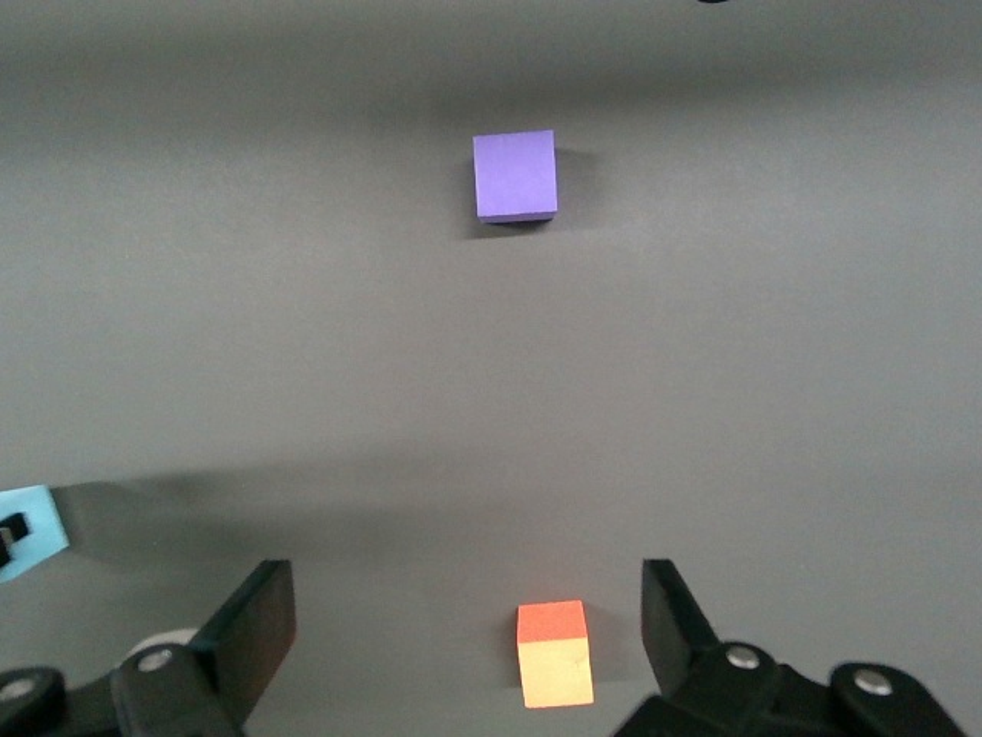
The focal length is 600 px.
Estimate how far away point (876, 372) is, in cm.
51.6
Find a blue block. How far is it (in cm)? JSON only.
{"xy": [46, 538], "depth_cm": 54.2}
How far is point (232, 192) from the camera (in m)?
0.517
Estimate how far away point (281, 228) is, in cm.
52.0
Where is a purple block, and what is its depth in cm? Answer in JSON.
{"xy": [513, 161], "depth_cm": 45.3}
